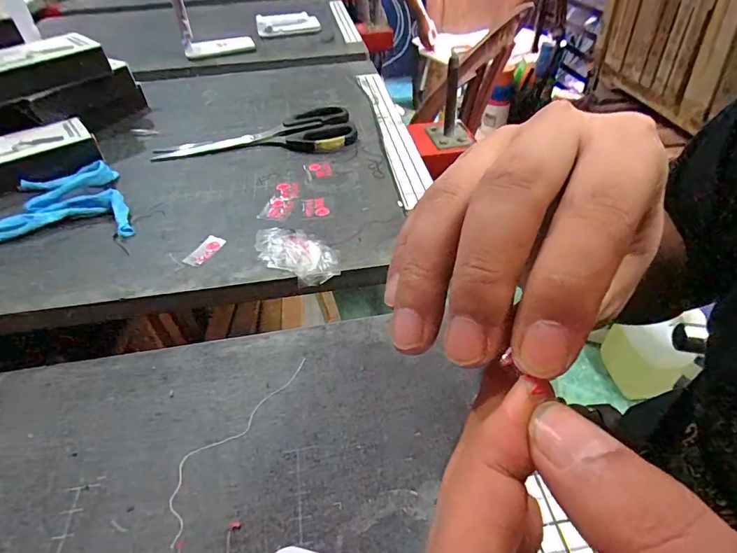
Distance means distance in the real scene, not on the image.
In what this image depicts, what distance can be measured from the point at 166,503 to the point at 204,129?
1.309 feet

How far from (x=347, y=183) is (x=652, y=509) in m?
0.33

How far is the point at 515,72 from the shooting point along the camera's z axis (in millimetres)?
1649

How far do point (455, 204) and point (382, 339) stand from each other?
13.1cm

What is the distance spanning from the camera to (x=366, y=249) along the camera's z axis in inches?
12.16

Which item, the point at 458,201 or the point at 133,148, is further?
the point at 133,148

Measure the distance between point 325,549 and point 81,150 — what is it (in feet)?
1.37

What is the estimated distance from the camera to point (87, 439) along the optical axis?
21.3 cm

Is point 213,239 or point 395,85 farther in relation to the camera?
point 395,85

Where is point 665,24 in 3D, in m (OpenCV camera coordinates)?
(0.667, -0.565, 0.958)

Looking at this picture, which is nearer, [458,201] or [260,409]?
[458,201]

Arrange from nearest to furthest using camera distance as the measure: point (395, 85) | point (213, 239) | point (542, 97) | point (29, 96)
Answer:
point (213, 239), point (29, 96), point (542, 97), point (395, 85)

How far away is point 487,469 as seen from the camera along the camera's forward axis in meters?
0.10

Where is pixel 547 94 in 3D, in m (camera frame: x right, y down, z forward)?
(0.665, -0.678, 1.587)

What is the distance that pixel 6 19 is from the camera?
44.8 cm

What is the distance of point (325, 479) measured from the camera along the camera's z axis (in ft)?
0.64

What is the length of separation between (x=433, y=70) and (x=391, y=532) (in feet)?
7.83

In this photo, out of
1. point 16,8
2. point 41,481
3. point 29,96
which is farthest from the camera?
point 16,8

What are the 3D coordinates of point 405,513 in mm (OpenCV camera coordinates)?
(16, 101, 182)

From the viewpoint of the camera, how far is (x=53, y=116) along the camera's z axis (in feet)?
1.46

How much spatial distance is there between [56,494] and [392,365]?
16.9cm

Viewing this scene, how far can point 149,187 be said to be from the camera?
0.39 meters

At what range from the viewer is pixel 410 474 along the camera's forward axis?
194 millimetres
